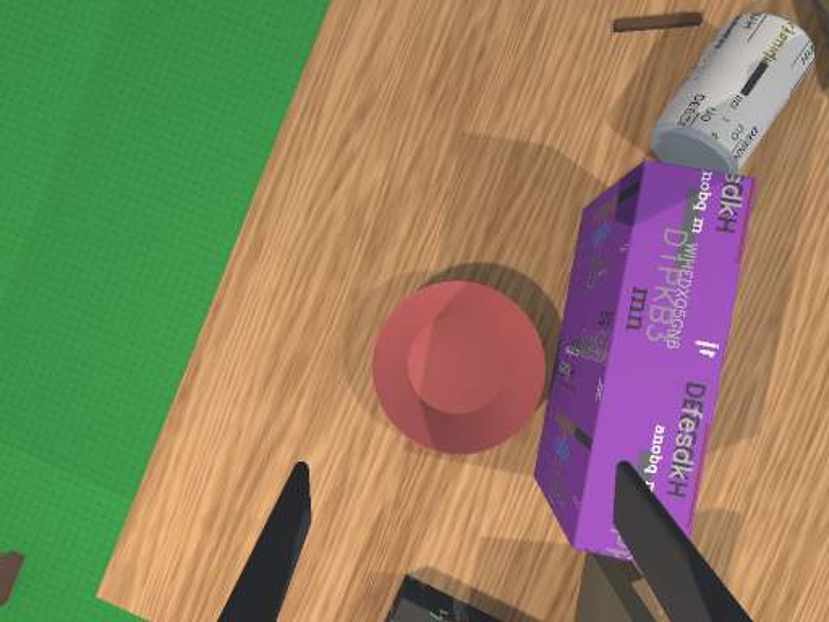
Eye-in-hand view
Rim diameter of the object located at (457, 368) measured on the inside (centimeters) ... 14
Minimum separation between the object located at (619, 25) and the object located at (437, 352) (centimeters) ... 25
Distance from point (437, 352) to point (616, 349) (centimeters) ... 18
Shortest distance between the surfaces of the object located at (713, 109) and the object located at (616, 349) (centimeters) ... 4
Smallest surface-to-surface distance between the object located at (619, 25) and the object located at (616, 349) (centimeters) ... 16
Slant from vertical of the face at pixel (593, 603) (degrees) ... 0
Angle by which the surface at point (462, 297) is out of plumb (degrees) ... 44
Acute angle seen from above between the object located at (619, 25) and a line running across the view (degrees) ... 3
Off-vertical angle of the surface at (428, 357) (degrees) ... 90
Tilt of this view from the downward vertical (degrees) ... 4
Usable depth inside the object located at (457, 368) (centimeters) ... 3
